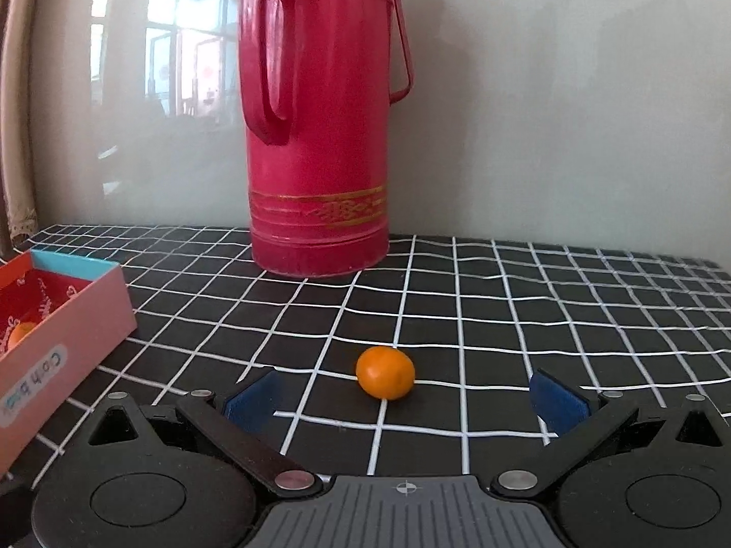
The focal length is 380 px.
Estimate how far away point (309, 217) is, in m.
0.318
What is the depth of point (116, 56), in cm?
37.6
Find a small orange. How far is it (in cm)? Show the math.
Location: (385, 371)
Edge pixels: (356, 373), (414, 373)
Size in pixels = 414 - 356 = 58 px
True size ≈ 3.2 cm
Depth = focal length * true size / size in pixels = 380 * 3.2 / 58 = 21.0 cm
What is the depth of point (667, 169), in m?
0.398
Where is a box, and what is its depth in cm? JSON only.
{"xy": [77, 300], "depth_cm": 17.7}
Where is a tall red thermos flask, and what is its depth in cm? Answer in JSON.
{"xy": [315, 11], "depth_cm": 23.8}
